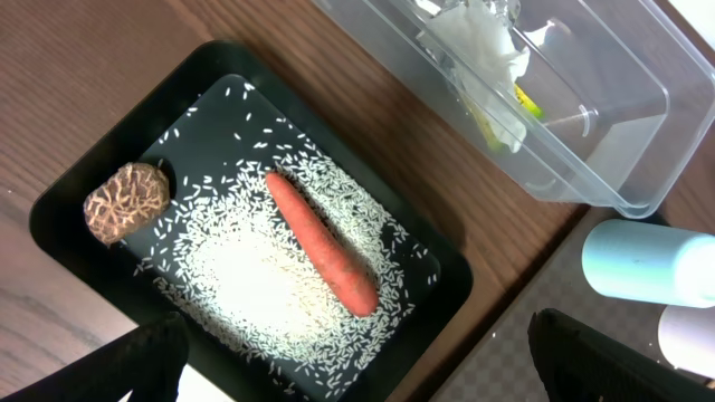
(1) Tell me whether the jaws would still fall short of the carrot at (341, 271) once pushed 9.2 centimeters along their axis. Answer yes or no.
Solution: Yes
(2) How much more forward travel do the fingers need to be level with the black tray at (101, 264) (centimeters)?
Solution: Around 14.7 centimeters
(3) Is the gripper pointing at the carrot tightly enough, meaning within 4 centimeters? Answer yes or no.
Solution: No
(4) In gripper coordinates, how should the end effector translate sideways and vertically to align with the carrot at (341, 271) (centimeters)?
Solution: Left by 1.3 centimeters; down by 9.8 centimeters
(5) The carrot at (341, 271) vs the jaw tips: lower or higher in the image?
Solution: Higher
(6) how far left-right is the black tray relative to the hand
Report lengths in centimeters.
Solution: Left by 19.0 centimeters
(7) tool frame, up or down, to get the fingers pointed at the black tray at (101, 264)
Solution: Down
